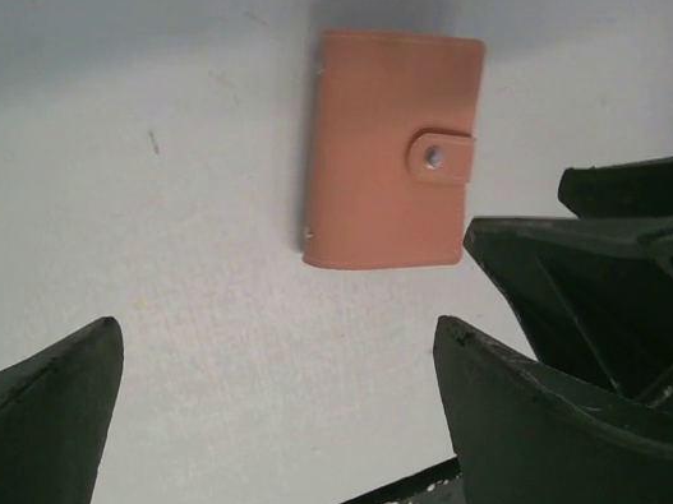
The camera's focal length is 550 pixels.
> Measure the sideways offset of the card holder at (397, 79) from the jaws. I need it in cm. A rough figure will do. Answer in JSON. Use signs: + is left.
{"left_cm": -5}
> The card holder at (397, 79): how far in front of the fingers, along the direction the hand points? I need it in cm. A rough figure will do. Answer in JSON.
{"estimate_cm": 13}
